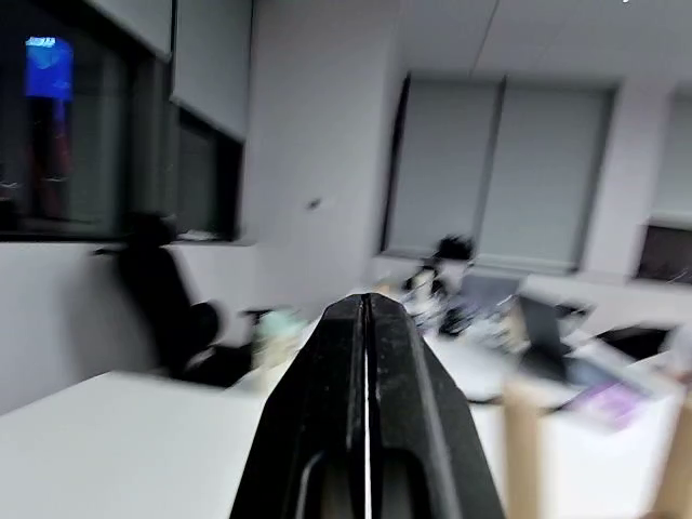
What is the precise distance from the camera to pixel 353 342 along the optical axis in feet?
0.235

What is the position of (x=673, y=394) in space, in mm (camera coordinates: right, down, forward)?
(856, 306, 880)

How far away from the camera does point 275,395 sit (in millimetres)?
63

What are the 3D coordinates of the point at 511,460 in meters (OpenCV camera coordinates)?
(0.106, 0.123, 0.227)

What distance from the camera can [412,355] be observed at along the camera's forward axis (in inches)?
2.64

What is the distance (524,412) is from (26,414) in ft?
2.280

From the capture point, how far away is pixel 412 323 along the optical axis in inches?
3.07

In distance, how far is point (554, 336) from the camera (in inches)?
36.08

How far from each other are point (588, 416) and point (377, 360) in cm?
81.8

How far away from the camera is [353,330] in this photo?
7.5 centimetres

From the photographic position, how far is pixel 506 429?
232 mm

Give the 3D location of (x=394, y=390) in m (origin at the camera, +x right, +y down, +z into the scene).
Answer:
(0.007, 0.020, 0.060)

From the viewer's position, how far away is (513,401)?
0.234 metres

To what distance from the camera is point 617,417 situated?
25.30 inches
